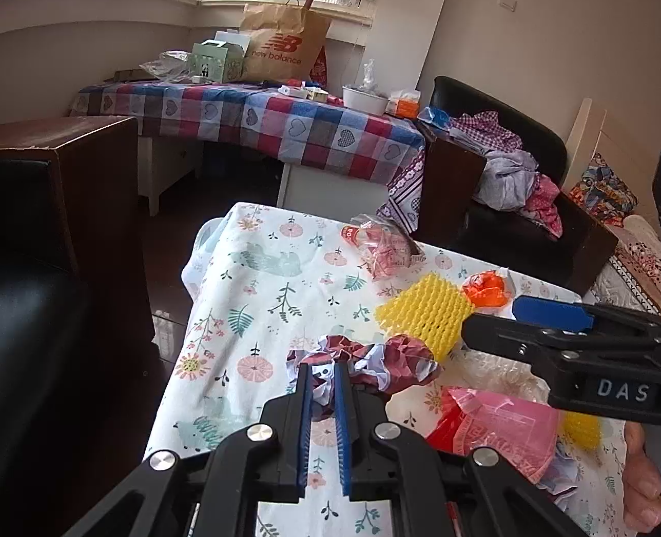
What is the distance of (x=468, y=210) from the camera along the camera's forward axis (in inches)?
37.86

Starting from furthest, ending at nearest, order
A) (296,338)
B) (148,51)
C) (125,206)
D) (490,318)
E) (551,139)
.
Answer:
(551,139) → (148,51) → (125,206) → (296,338) → (490,318)

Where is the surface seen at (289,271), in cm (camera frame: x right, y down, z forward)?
(-3.7, 0.3, 28.6)

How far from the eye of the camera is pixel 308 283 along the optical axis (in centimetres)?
27.8

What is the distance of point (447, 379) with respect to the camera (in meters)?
0.225

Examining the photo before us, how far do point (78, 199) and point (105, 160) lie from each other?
73 mm

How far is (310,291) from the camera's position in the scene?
27.2 cm

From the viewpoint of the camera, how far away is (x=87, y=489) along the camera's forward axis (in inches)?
14.60

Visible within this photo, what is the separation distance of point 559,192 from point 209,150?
1.652 metres

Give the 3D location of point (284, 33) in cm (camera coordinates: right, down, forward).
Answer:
(-17.3, -93.6, 98.9)

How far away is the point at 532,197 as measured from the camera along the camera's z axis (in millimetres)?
1057

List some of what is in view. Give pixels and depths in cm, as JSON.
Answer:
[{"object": "crumpled maroon-and-white wrapper", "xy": [368, 363], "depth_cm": 13.9}]

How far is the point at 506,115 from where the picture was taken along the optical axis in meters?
1.213

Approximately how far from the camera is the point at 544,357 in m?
0.100

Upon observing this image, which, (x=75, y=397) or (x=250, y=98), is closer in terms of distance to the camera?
(x=75, y=397)

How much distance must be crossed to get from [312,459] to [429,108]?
1.299 m

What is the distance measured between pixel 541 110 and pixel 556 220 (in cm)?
70.3

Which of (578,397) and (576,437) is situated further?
(576,437)
